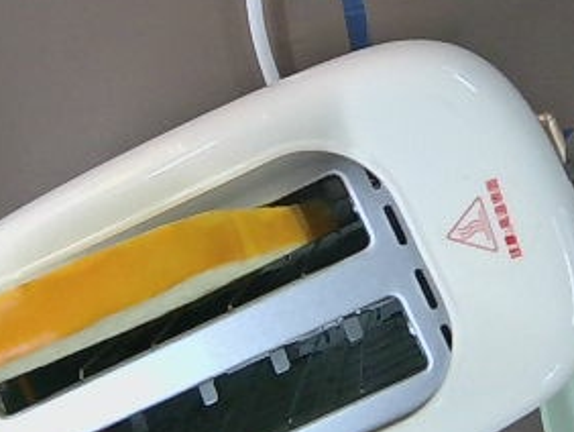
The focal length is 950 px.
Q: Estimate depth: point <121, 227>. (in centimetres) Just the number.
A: 29.8
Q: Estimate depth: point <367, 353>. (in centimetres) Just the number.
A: 33.1
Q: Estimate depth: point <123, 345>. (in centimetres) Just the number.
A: 31.8
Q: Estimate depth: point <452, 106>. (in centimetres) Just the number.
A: 27.7
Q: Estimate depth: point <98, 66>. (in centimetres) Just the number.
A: 45.5
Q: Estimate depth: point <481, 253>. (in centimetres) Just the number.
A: 28.0
